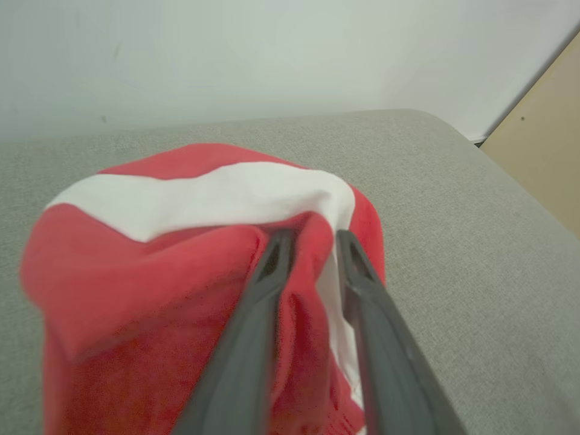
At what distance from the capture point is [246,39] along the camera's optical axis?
454mm

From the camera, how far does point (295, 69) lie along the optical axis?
0.534m

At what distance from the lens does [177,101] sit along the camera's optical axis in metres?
0.468

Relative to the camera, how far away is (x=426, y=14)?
0.581 metres

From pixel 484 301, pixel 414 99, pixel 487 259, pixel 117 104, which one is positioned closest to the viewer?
pixel 484 301

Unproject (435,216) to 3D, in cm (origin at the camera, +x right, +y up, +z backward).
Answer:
(16.9, 0.1, -33.1)

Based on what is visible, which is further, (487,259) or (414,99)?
(414,99)

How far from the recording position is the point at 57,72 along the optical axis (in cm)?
36.3

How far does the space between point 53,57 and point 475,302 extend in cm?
54.0

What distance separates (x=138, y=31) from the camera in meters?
0.378

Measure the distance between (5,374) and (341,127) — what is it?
0.412 m

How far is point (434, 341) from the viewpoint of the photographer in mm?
221

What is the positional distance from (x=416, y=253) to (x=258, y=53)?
1.316 feet

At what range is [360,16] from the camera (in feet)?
1.701

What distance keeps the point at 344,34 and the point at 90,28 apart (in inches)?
15.56

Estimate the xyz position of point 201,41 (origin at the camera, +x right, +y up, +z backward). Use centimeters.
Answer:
(-12.6, 25.1, -42.5)

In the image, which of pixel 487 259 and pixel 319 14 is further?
pixel 319 14
